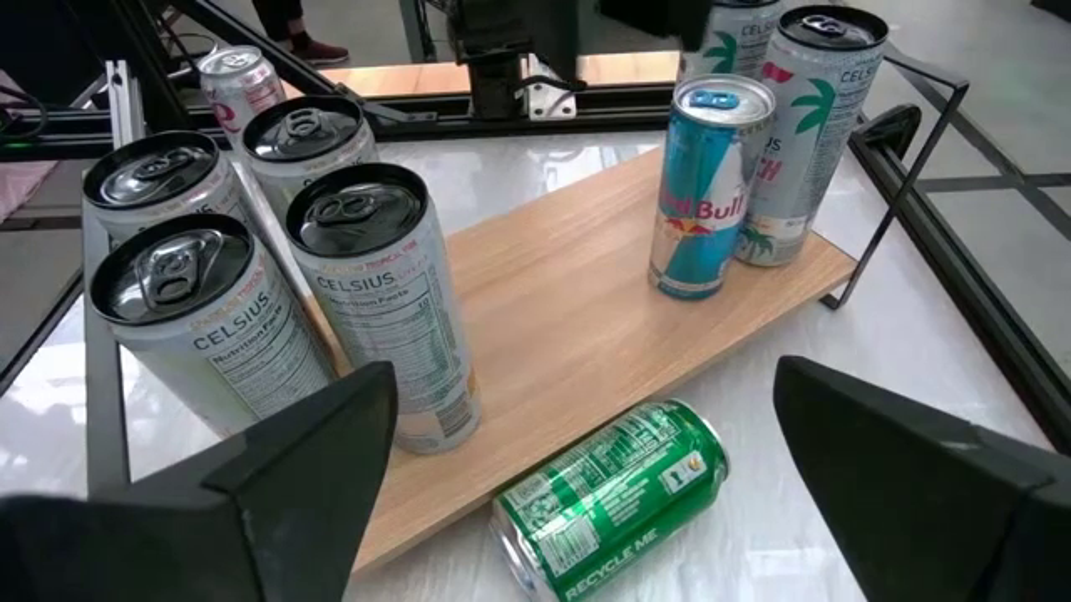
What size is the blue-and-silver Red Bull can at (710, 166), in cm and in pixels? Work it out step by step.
Actual size: about 13.8 cm
Opposite edges: (685, 298), (729, 75)
Apparent size = sqrt((729 - 685)^2 + (298 - 75)^2) = 227 px
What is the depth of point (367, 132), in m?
0.246
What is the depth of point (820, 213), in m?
0.483
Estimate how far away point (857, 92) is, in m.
0.285
